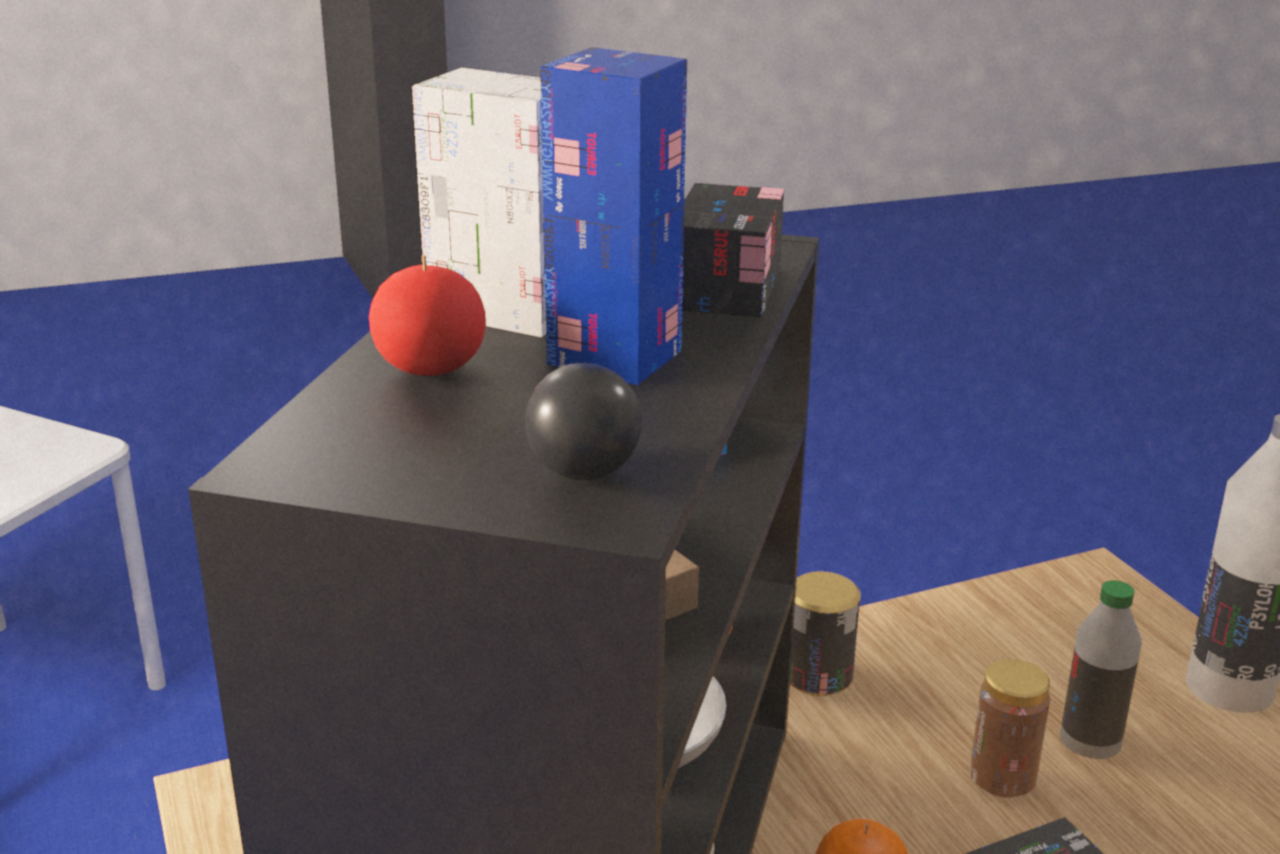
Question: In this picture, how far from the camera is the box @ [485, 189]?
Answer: 1.0 m

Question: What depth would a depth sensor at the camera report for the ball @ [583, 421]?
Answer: 0.8 m

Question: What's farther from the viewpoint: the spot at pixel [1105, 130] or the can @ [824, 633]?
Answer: the spot at pixel [1105, 130]

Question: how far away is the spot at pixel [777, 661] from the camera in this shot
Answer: 1.4 m

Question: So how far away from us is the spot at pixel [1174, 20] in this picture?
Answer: 5.0 m

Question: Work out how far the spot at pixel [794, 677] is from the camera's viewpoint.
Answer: 1.5 m

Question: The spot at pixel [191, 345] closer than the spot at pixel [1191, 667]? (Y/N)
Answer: N

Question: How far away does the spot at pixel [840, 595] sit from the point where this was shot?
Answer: 1.5 m

